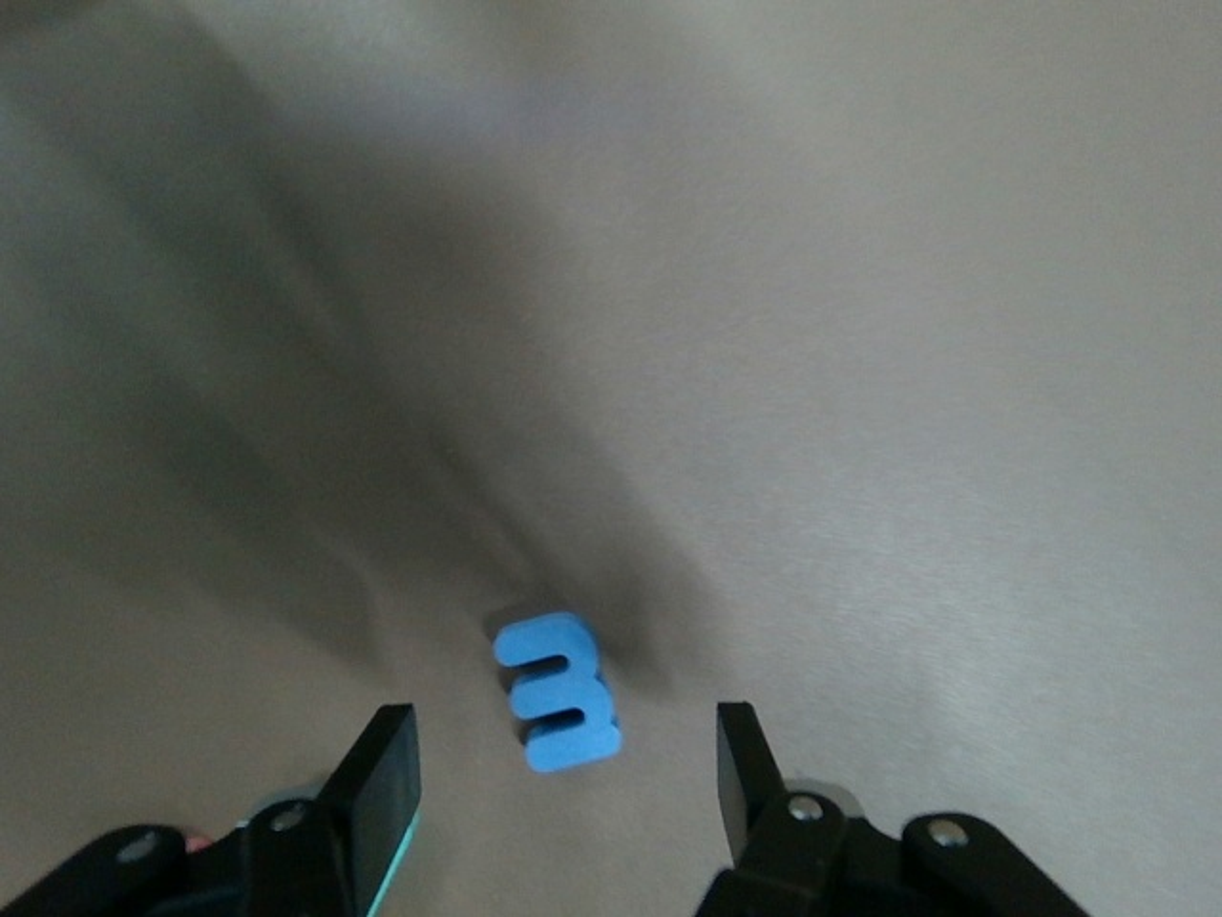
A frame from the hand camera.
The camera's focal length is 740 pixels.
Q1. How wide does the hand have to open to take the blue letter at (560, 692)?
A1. 2.4 cm.

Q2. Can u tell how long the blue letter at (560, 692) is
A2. 3.9 cm.

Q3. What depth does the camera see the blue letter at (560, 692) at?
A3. 18.2 cm.

